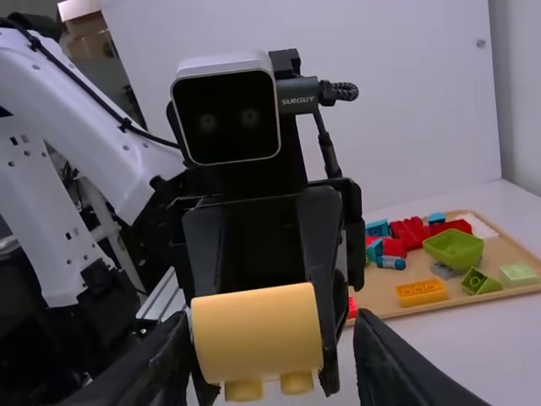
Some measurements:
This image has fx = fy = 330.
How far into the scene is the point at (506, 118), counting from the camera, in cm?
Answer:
73.8
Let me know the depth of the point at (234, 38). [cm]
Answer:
73.5
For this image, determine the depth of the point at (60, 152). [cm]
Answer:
27.6
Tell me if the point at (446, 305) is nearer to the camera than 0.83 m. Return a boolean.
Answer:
True
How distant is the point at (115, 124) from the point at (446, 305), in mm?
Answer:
459
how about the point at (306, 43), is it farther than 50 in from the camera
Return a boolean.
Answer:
False
